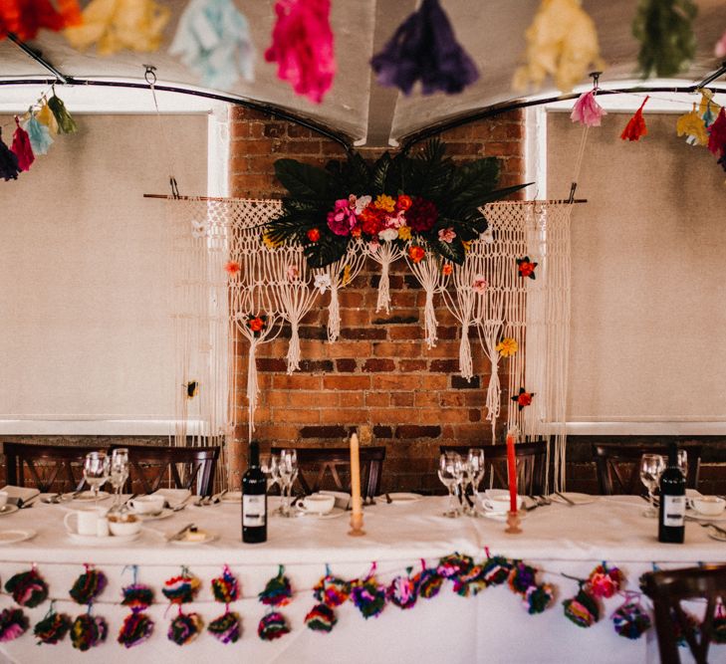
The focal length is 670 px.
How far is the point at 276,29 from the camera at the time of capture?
1295mm

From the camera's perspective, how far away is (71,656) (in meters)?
1.82

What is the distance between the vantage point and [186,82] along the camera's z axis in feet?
9.55

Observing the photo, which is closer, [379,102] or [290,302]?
[379,102]

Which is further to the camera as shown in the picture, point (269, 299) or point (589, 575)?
point (269, 299)

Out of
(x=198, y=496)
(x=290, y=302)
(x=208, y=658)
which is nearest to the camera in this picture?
(x=208, y=658)

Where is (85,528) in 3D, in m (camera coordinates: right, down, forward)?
(-0.81, 0.57, 1.96)

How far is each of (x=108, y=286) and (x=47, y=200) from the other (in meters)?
0.55

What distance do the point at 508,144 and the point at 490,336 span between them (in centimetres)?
99

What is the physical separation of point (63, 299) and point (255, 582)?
2.27 metres

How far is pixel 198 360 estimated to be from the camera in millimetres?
3373

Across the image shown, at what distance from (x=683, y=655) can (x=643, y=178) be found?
2.45 metres

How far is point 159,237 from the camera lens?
351 cm

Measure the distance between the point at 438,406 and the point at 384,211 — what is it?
1027 mm

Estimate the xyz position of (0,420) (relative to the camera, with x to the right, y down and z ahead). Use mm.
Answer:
(-1903, 465, 3533)

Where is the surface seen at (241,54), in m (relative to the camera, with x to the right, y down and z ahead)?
(-0.25, -0.57, 1.38)

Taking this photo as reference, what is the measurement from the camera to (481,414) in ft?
11.3

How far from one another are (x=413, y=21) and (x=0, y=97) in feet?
9.97

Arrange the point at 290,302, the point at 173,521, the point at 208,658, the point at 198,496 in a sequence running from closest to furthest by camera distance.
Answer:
the point at 208,658, the point at 173,521, the point at 198,496, the point at 290,302

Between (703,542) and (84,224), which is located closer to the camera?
(703,542)

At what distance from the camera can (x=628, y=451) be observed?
2.87 meters

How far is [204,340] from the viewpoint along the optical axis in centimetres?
338

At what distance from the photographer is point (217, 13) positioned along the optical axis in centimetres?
134
